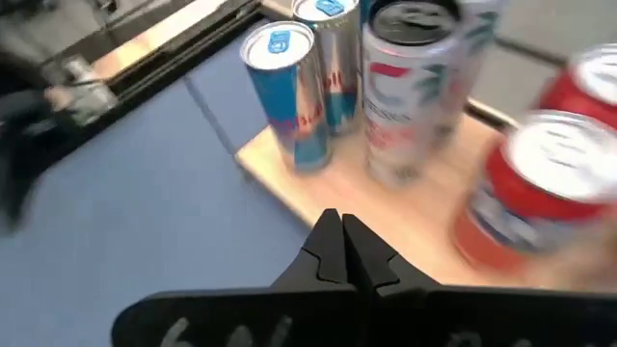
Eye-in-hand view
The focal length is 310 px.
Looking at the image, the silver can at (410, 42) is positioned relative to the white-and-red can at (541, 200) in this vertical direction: up.
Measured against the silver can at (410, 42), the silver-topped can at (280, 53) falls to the left in the image.
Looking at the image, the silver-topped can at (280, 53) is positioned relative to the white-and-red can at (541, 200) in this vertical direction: up.
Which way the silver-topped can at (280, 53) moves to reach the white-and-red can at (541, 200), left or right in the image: right.
